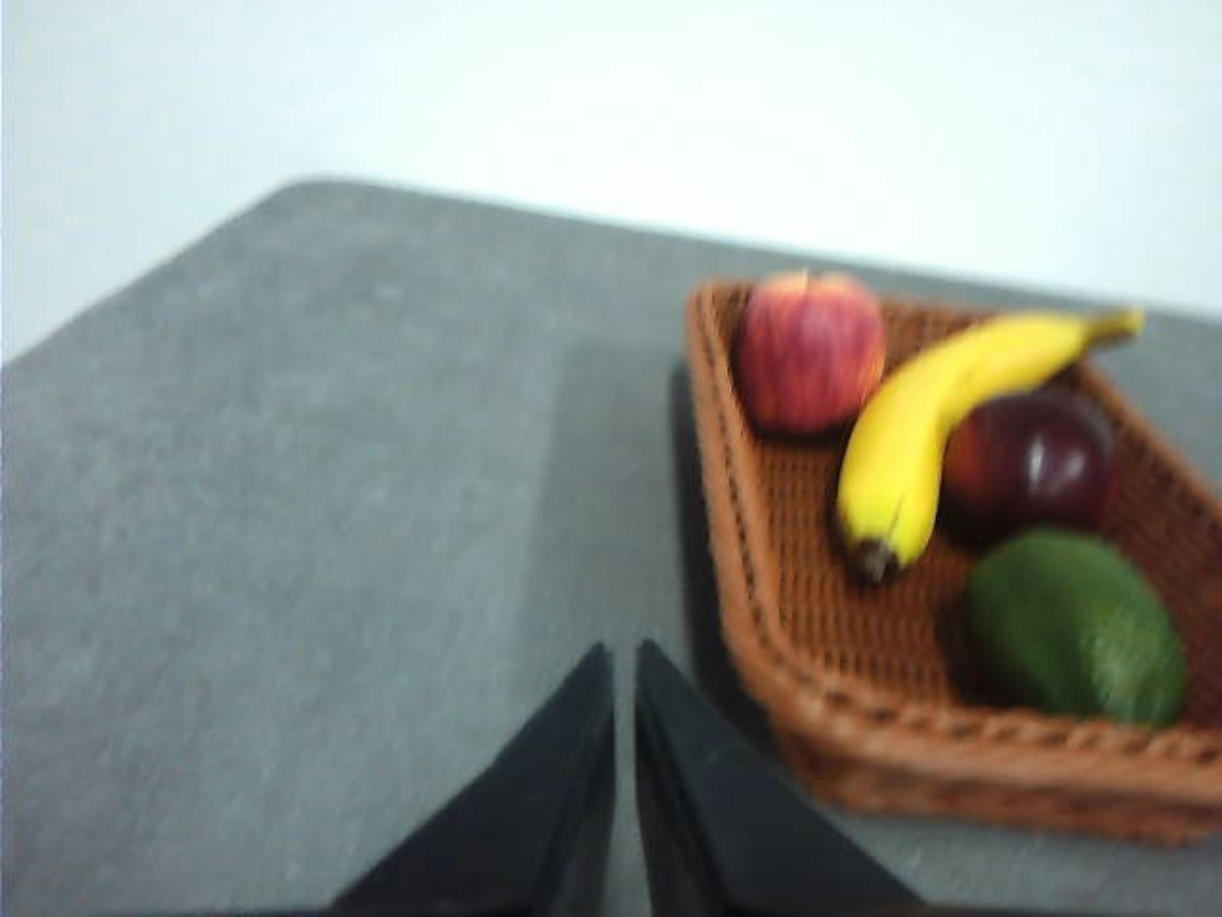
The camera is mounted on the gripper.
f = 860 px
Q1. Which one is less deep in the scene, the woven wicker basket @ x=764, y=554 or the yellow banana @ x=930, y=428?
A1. The woven wicker basket

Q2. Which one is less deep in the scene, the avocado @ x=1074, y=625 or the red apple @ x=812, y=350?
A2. The avocado

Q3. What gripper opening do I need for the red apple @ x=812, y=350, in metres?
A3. About 0.067 metres

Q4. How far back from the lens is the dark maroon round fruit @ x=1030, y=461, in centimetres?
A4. About 33.2 centimetres

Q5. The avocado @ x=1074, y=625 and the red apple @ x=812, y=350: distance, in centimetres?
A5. About 16.6 centimetres

